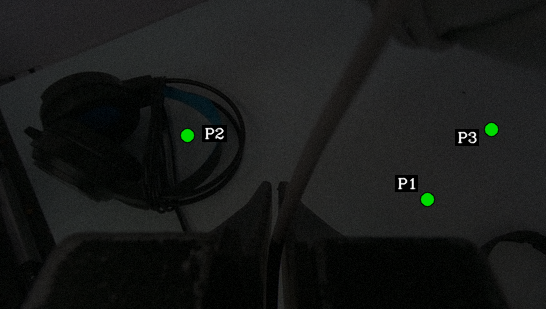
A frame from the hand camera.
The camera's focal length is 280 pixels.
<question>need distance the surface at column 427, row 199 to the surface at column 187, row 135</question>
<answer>About 32.0 centimeters.</answer>
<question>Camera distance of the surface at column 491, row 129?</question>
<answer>About 39.5 centimeters.</answer>
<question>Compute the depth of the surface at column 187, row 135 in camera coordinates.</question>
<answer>About 37.7 centimeters.</answer>
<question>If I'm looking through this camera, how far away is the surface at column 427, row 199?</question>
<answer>About 34.0 centimeters.</answer>
